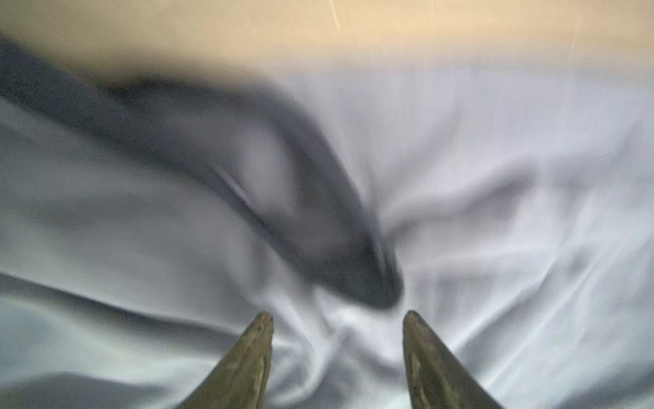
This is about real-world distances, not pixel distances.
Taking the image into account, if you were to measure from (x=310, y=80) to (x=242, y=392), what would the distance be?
0.396 ft

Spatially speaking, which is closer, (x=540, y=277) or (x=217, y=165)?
(x=217, y=165)

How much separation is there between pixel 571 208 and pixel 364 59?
5.79 inches

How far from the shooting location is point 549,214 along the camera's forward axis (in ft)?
0.440

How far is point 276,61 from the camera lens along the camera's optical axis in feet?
0.367

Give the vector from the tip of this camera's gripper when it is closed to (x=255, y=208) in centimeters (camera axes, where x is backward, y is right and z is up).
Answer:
(-2.3, -3.8, 4.6)

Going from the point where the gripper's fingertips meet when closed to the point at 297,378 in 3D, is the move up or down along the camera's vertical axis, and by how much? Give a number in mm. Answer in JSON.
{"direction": "down", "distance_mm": 47}

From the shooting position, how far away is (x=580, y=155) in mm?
137

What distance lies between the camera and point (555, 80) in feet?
0.442

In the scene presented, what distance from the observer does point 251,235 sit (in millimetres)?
119

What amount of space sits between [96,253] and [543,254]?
240mm

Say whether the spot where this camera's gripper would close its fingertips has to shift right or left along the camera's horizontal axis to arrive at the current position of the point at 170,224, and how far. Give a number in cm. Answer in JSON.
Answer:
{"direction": "left", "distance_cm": 7.9}

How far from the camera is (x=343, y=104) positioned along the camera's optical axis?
0.118m

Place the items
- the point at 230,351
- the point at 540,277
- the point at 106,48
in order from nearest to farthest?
the point at 230,351
the point at 106,48
the point at 540,277

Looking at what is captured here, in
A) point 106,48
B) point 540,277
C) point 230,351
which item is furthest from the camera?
point 540,277

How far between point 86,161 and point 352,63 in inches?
5.20

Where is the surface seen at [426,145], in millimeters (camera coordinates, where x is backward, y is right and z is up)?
(-123, 52, 27)

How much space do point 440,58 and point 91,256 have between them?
198 millimetres

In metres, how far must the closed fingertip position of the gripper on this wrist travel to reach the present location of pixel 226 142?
0.094

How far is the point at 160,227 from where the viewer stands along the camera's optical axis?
0.366 feet

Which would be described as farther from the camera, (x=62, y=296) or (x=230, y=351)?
(x=62, y=296)

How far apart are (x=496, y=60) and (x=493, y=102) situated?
0.022 metres

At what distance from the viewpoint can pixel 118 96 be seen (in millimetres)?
102

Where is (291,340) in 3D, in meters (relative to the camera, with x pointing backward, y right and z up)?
(-0.129, -0.022, -0.075)

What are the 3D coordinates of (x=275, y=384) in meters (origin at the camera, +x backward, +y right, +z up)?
(-0.131, -0.031, -0.100)

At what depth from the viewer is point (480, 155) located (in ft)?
0.415
